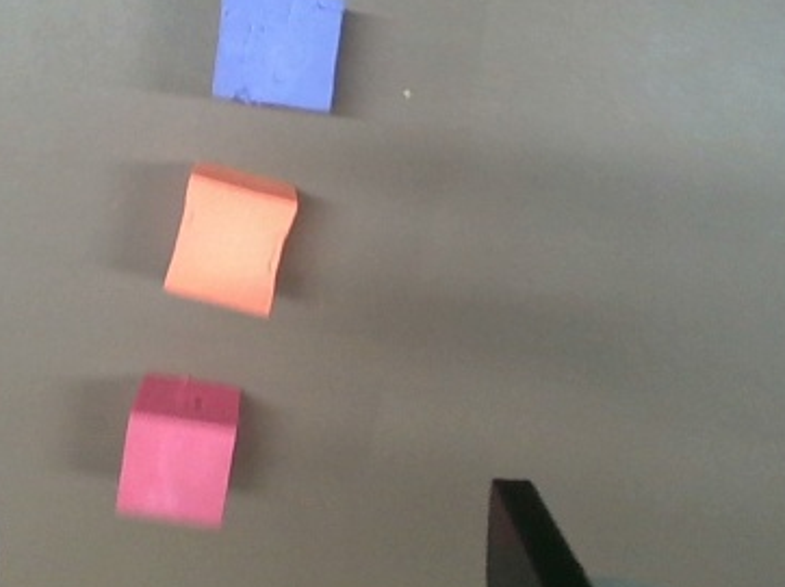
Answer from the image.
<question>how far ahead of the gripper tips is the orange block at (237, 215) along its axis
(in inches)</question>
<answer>About 12 inches.</answer>
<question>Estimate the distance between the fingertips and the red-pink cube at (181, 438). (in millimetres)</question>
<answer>approx 313 millimetres</answer>
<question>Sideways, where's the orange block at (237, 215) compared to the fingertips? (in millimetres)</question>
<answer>21 millimetres to the left or so.</answer>
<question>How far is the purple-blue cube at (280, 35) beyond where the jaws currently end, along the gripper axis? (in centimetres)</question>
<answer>Looks like 28 centimetres.</answer>
